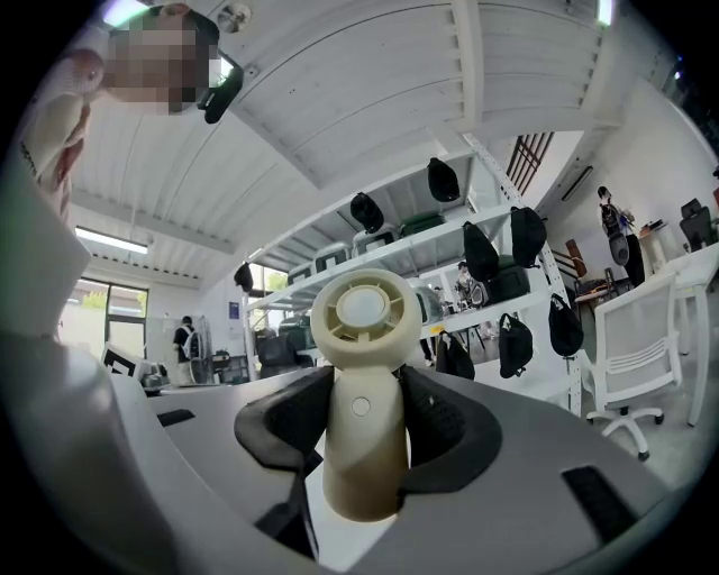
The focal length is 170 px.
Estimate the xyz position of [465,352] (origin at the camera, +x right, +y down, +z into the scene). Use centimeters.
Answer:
(39.2, 26.0, 59.7)

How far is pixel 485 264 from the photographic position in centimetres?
57.8

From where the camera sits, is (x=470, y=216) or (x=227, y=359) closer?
(x=470, y=216)

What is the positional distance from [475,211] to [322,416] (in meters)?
1.622

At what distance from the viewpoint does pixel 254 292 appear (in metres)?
5.018

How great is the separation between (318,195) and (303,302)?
133.3 cm

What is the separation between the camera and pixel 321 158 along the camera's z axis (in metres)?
1.592

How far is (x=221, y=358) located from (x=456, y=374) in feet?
5.662

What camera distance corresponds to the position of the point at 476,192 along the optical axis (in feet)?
3.415

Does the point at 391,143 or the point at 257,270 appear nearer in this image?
the point at 391,143

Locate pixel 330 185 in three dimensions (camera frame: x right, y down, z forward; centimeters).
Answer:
(-42.2, -117.7, 178.5)

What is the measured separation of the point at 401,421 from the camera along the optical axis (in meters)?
0.075

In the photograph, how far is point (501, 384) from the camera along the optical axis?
657 millimetres

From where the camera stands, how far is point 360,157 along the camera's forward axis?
66.39 inches

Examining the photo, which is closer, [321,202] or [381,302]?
[381,302]

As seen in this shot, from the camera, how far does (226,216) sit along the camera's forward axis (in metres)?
1.923

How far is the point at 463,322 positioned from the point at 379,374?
2.236ft

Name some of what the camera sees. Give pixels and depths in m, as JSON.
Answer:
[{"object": "cream plastic hand fan", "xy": [362, 388], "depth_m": 0.082}]
